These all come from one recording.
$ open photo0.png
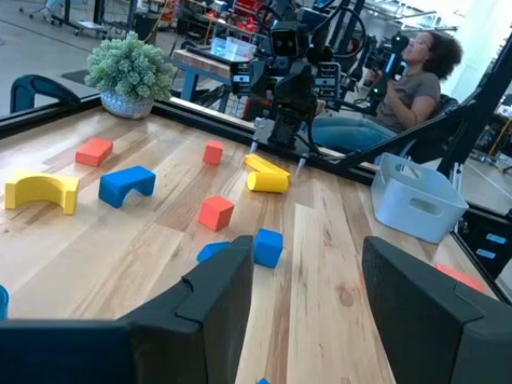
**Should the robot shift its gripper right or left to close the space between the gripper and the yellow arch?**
left

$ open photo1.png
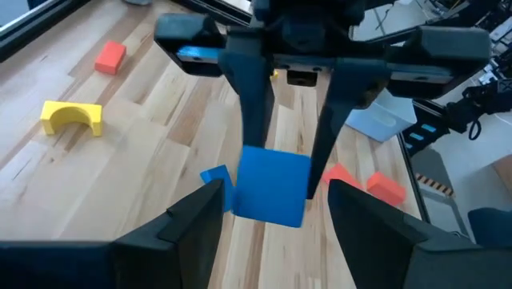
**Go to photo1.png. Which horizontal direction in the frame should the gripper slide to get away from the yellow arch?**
right

